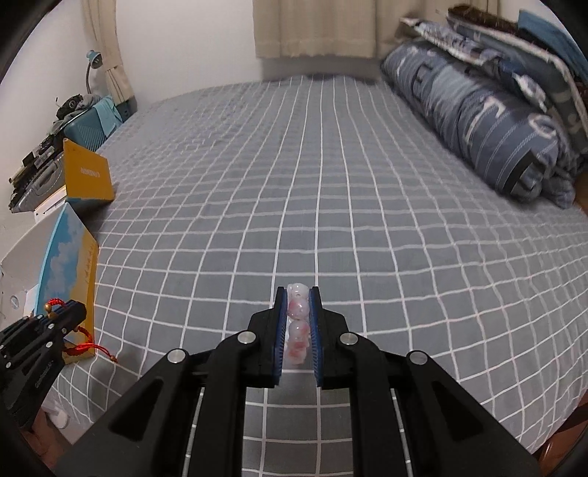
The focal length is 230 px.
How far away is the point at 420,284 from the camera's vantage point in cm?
24.2

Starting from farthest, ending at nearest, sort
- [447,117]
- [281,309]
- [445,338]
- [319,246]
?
[447,117] > [319,246] > [445,338] > [281,309]

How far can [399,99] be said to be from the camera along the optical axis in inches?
28.99

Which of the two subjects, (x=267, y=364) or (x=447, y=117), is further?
(x=447, y=117)

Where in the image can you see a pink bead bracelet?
(298, 323)

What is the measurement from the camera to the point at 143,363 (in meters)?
0.184

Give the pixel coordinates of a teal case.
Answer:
(90,126)

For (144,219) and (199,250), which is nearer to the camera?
(199,250)

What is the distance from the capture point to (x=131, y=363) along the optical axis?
0.597 ft

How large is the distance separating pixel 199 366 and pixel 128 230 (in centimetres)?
40.0

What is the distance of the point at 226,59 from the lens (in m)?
0.820

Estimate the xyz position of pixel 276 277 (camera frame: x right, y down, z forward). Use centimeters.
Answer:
(-2.8, 4.6, 26.2)

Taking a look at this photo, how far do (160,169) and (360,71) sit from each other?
0.987m

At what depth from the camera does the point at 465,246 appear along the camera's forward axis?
265mm

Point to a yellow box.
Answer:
(86, 176)

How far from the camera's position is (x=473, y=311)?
0.205 m

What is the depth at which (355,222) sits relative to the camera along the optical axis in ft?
1.041

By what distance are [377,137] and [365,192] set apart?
0.279m

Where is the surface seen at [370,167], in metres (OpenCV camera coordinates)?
(0.142, -0.145, 0.430)

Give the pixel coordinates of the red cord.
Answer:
[91,345]

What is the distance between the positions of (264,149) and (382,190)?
0.300m
